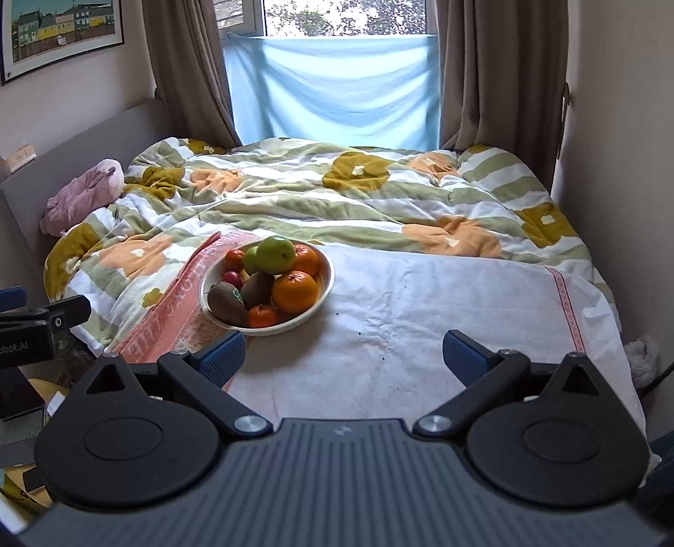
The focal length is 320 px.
A robot ignoring depth compares the image sizes of the tangerine at pixel (295,289) and the pink soft toy. Would it overestimate or underestimate the true size of the pink soft toy relative to the tangerine at pixel (295,289)? Answer: underestimate
In a depth map coloured red for near and blue for far, would the pink soft toy be bluer than the tangerine at pixel (295,289)? Answer: yes
If we keep only the pixel columns to the right of the brown kiwi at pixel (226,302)'s center, is the pink soft toy's center kept? Answer: no
If this shot were displayed mirrored, like a selfie preview, is the pink soft toy on the left or right of the brown kiwi? Answer: right
